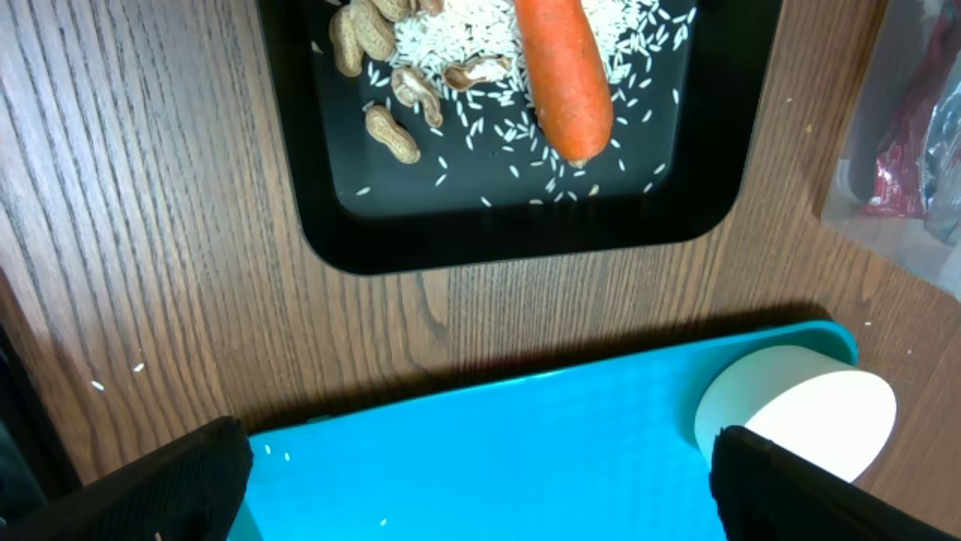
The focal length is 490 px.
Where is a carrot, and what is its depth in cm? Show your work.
Position in the image: (565, 66)
Opposite edges: (532, 85), (604, 70)
Apparent size = √((604 − 532)² + (85 − 70)²) = 74 px
Actual size ≈ 2.9 cm
Depth = focal length × actual size / apparent size = 490 × 2.9 / 74 = 19.2 cm
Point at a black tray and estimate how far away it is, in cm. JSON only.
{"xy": [415, 226], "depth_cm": 22.9}
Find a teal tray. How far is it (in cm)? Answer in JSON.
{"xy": [551, 456], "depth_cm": 32.3}
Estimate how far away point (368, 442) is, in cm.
28.7
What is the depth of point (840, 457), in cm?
30.6
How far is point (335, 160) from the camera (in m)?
0.211
